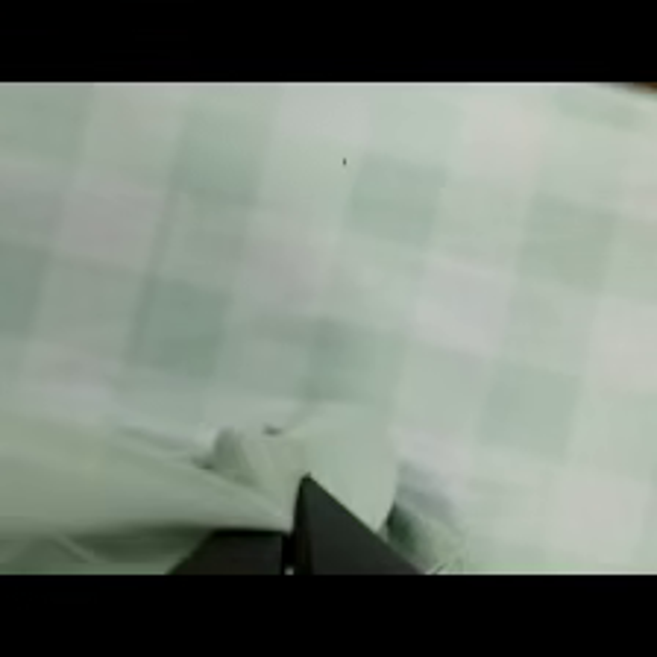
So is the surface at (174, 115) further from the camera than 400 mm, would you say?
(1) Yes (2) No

(2) No

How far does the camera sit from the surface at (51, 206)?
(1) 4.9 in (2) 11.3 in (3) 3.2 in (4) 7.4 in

(2) 11.3 in

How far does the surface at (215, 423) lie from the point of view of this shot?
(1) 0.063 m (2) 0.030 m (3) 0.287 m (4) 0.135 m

(3) 0.287 m

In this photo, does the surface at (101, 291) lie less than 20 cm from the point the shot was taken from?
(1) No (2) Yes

(1) No

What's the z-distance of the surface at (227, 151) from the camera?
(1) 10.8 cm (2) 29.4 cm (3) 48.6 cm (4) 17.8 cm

(2) 29.4 cm

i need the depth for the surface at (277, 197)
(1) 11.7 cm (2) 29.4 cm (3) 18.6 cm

(2) 29.4 cm

